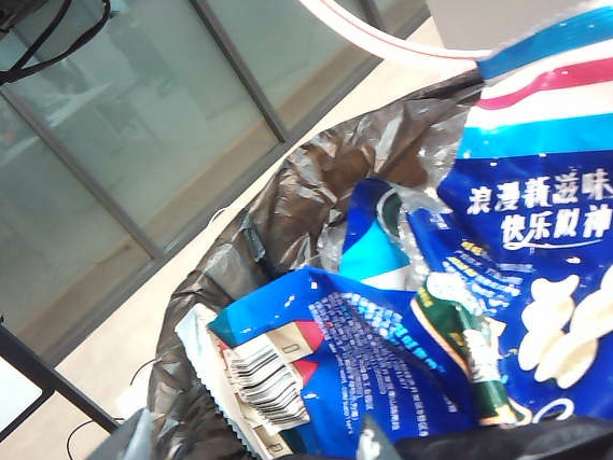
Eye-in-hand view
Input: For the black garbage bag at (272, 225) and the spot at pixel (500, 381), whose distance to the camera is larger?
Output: black garbage bag at (272, 225)
